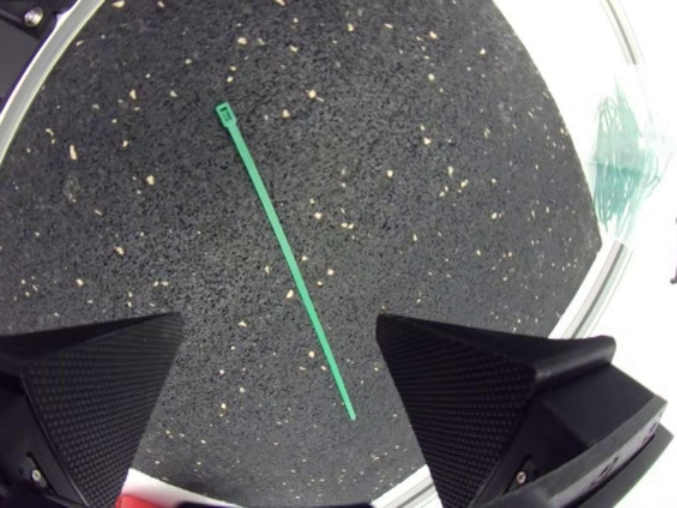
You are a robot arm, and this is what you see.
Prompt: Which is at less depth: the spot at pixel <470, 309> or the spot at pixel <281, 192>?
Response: The spot at pixel <281, 192> is nearer the lens.

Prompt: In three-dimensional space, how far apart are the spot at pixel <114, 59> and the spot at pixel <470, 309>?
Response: Looks like 35.5 centimetres.

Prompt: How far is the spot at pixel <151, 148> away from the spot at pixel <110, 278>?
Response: Close to 9.5 centimetres.

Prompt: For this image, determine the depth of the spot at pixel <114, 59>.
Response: That's 13.6 centimetres.

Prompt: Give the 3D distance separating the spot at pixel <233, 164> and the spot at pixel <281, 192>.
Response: Straight line: 3.6 centimetres.

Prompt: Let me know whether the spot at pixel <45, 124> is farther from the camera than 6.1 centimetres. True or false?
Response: True.

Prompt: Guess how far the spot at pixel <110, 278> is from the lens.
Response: It's roughly 18.0 centimetres from the lens.

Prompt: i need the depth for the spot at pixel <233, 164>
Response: About 18.5 centimetres from the camera.

